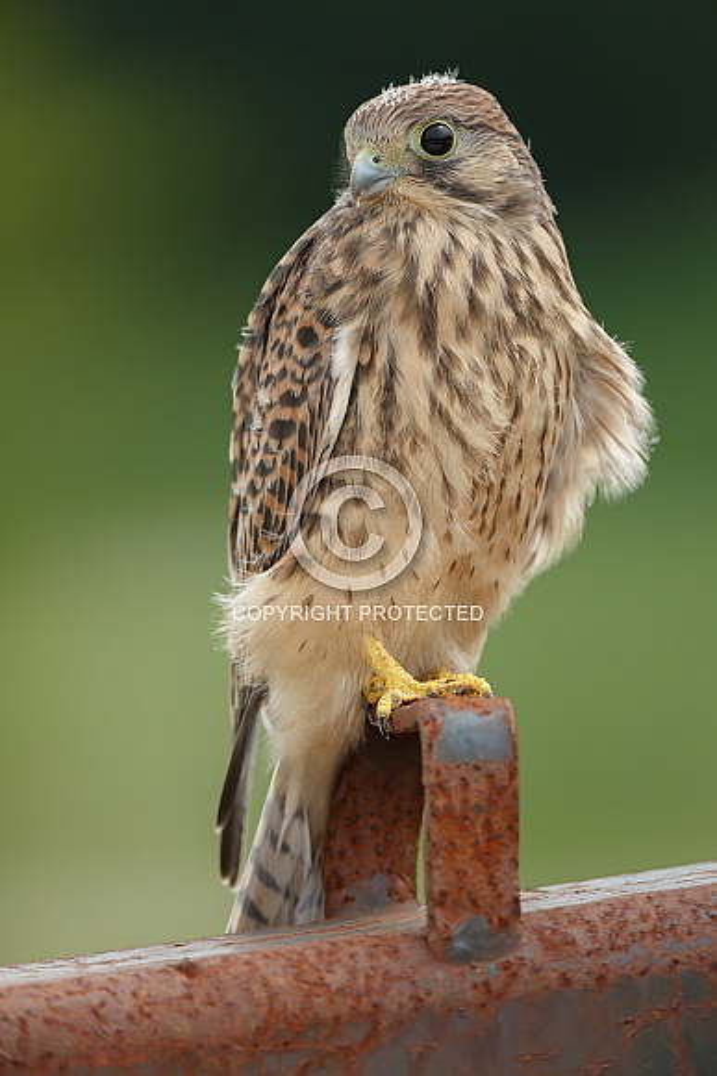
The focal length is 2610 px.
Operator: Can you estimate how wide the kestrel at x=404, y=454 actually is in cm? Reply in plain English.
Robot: Somewhere near 13.7 cm.
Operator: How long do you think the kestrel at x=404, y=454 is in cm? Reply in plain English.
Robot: I'd say 29.0 cm.
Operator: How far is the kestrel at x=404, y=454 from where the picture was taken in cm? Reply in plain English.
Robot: It's about 85.9 cm away.
